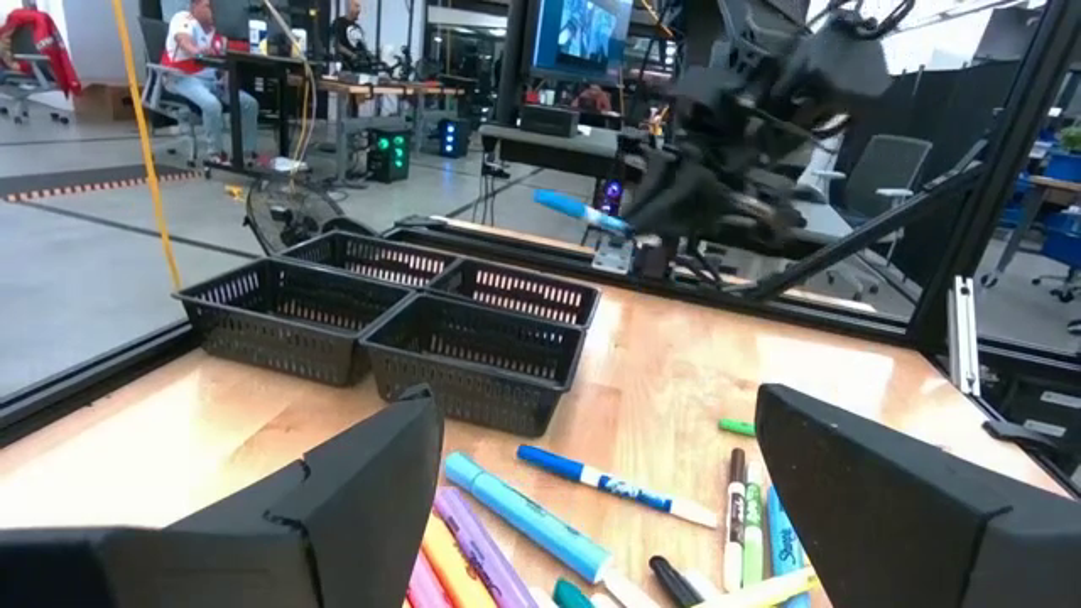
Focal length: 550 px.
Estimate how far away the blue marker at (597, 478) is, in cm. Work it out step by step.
Physical size ≈ 13.7 cm
Opposite edges: (517, 451), (717, 520)
Size in pixels = √((717 − 517)² + (520 − 451)²) = 212 px
Depth = focal length × physical size / size in pixels = 550 × 13.7 / 212 = 35.5 cm
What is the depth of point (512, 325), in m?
0.479
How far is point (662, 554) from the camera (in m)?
0.315
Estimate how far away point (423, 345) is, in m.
0.487
